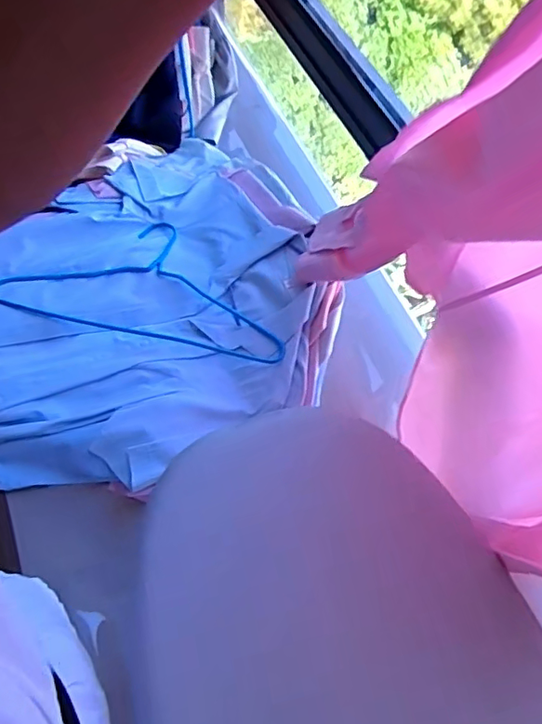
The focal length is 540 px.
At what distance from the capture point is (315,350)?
710mm

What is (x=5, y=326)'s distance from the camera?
0.732 meters

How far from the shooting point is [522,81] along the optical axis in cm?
37.3

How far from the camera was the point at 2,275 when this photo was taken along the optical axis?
0.771 m

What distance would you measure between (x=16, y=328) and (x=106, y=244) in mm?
182

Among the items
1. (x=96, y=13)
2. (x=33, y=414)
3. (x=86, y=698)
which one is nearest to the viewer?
(x=96, y=13)

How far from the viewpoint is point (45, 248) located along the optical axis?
0.785 meters

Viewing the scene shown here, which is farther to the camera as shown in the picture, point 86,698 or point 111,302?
point 111,302

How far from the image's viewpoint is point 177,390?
678mm

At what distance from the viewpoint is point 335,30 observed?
87.3 cm

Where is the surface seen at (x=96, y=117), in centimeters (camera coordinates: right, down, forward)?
(-7.6, -10.6, 23.5)

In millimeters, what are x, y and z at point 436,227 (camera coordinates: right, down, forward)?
(158, -128, 533)

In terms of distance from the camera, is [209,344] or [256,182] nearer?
[209,344]

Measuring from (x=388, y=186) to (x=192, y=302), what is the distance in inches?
13.31

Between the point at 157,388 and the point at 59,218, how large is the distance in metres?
0.325

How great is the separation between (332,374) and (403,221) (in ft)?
1.483

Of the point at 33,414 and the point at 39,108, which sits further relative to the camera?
the point at 33,414

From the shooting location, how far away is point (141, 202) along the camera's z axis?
2.745 ft

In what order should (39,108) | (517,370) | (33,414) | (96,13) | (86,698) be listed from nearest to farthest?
(96,13) < (39,108) < (86,698) < (517,370) < (33,414)

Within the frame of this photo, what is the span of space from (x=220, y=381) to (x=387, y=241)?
26.7 centimetres

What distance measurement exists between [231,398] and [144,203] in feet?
1.174

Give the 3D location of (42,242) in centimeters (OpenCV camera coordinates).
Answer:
(-33.6, -17.5, 78.5)

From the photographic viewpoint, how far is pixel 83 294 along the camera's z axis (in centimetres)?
76.5
